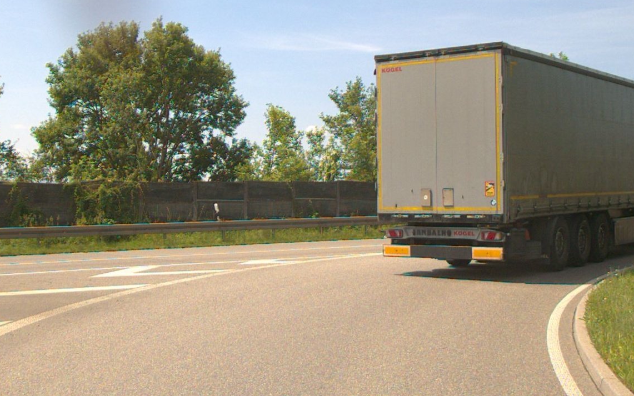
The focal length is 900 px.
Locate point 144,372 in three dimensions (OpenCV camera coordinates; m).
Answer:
(-1.43, 1.38, 7.42)

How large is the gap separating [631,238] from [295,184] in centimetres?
1367

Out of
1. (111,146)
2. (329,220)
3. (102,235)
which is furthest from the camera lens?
(111,146)

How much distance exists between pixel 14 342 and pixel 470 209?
29.5 feet

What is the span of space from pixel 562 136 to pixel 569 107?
0.58 m

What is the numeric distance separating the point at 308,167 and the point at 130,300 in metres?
25.2

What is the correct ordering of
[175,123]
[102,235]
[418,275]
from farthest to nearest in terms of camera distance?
[175,123]
[102,235]
[418,275]

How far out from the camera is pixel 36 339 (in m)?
9.13

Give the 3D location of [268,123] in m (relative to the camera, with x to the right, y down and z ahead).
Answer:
(-2.05, -3.04, 38.05)

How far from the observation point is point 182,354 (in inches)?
327

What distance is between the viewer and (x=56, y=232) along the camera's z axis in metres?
26.3

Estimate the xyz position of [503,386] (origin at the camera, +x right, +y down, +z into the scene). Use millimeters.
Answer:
(1446, 1397, 7099)

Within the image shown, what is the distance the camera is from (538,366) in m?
8.02

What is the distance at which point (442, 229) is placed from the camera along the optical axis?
52.9 feet

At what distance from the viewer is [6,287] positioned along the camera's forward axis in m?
14.6

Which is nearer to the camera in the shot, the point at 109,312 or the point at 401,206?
the point at 109,312

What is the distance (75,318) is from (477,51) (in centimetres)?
827

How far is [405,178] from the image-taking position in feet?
53.5

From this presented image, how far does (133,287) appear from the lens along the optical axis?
14.6 meters

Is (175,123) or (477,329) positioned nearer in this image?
(477,329)

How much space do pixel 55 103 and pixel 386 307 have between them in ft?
105

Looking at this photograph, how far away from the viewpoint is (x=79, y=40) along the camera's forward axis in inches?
1617

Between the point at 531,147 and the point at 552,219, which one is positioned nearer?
the point at 531,147
